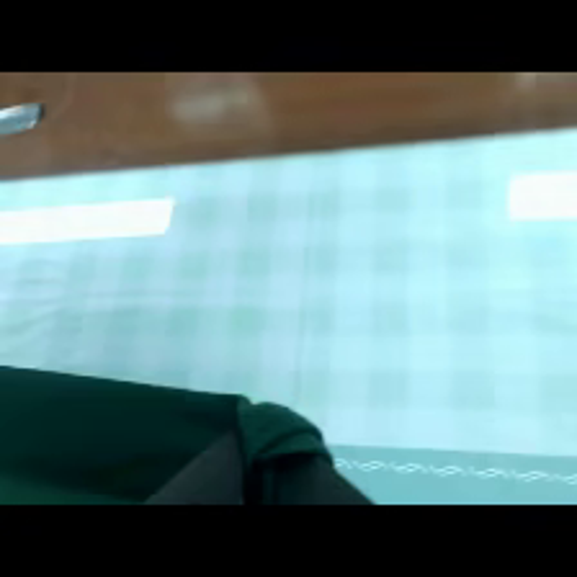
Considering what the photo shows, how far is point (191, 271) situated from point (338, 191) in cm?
20.5

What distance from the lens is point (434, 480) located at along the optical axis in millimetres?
550

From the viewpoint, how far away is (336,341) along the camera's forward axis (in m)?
0.638

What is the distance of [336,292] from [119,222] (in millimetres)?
318

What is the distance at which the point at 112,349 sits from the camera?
70.8 centimetres

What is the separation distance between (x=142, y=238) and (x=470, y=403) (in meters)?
0.447

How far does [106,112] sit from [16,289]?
31.6 centimetres

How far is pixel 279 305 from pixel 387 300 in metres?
0.121

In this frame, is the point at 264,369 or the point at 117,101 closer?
the point at 264,369

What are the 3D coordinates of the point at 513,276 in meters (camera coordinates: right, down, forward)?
(0.274, -0.046, 0.616)

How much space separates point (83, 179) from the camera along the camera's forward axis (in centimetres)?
85.0

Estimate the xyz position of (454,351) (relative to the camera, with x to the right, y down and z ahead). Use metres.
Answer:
(0.207, 0.032, 0.599)

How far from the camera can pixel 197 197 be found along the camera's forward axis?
77.7 centimetres

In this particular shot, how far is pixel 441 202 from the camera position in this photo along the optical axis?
0.679 meters

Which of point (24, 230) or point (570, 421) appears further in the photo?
point (24, 230)

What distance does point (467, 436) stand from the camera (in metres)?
0.559

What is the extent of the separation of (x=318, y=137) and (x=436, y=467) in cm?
44.7

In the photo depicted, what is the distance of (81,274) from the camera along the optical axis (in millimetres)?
773

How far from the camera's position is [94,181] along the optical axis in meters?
0.842

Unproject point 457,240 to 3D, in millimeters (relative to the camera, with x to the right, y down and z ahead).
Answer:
(228, -88, 652)

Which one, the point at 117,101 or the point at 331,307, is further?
the point at 117,101
